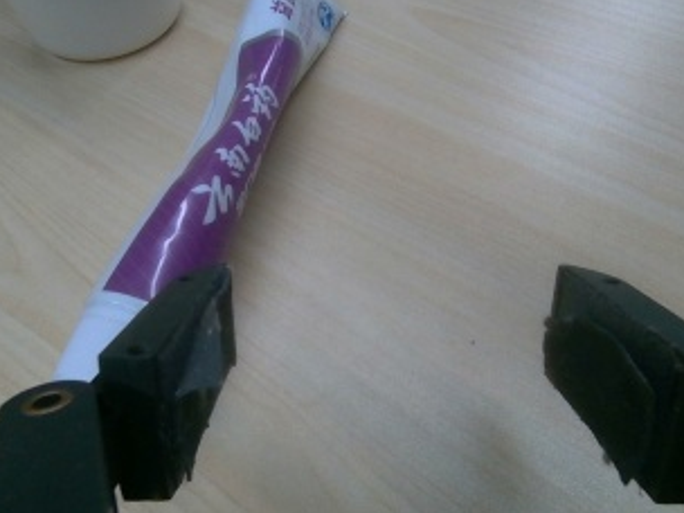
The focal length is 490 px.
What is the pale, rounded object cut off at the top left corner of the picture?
The bottom of a white container, possibly a cup
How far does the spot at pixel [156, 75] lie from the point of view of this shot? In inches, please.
Its depth is about 8.3 inches.
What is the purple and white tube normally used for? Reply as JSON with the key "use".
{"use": "brushing teeth"}
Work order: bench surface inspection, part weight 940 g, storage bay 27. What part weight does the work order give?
940 g
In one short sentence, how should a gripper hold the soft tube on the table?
Grip it gently across its body so that the contents aren't squeezed out.
